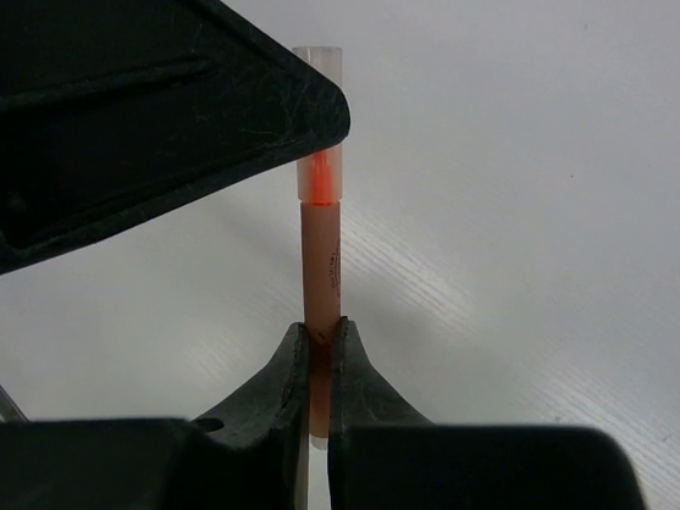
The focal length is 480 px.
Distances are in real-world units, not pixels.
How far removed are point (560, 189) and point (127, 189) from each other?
0.294 m

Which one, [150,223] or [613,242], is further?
[150,223]

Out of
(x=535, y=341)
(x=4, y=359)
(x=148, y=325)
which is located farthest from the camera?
(x=4, y=359)

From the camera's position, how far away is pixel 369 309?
328 millimetres

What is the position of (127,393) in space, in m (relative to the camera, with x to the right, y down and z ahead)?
(-0.159, 0.104, 0.356)

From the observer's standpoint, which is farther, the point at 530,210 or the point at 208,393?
the point at 208,393

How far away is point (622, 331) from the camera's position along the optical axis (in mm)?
288

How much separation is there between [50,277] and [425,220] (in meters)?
0.308

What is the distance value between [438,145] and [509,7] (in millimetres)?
118

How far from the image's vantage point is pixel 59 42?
0.081 metres

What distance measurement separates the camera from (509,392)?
0.295 meters

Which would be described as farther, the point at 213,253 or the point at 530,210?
the point at 213,253

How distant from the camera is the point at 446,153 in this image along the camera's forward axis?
0.342 meters

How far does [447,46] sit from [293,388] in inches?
13.20

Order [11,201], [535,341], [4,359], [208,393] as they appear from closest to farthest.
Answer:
[11,201]
[535,341]
[208,393]
[4,359]

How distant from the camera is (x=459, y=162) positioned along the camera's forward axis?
338mm

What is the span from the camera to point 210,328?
0.353 meters

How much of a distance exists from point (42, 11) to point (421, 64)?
0.320 meters

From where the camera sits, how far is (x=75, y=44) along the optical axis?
0.082 m

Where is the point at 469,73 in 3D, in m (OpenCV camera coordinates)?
(0.094, -0.131, 0.352)

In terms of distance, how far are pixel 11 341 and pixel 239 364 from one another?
0.673 ft

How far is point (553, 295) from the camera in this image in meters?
0.302

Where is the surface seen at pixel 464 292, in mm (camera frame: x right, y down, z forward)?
(82, 25, 316)
